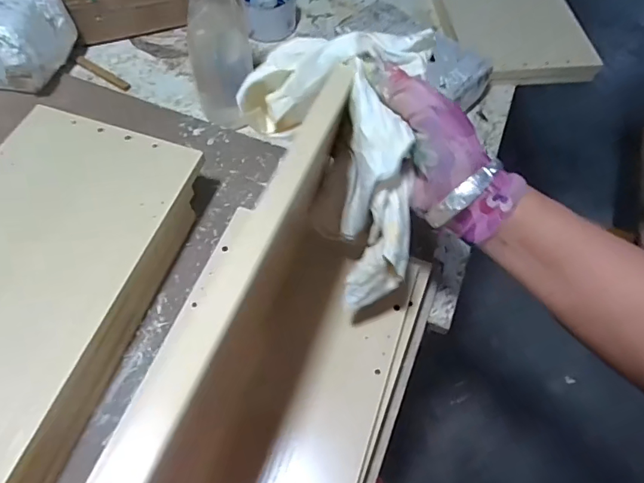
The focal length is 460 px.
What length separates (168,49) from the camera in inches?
27.30

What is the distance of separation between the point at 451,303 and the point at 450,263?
1.87 inches

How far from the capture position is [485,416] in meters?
1.339

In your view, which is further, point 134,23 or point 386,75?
point 134,23

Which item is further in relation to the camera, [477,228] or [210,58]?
[210,58]

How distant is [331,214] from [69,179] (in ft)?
0.935

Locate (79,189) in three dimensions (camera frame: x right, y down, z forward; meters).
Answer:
(-0.251, -0.053, 0.478)

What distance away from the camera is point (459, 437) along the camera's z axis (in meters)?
1.361

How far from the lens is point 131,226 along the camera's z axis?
1.596 feet

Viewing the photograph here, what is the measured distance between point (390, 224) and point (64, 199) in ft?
1.127

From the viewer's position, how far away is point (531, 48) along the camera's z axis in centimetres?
69.9

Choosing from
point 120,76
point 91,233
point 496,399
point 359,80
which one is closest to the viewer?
point 359,80

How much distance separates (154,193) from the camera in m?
0.496

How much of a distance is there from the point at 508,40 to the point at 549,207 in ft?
1.771

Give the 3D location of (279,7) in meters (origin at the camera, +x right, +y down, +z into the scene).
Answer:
(-0.064, -0.353, 0.697)

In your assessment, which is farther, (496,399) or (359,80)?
(496,399)

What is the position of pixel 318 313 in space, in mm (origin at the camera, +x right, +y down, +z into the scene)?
(-3, 67, 429)

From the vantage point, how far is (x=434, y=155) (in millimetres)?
298

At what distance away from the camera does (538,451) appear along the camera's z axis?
1282mm

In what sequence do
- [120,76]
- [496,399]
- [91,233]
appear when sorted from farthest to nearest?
[496,399], [120,76], [91,233]

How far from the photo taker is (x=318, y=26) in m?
0.758

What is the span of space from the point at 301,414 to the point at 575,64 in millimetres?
611

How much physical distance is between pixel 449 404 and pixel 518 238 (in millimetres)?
1195
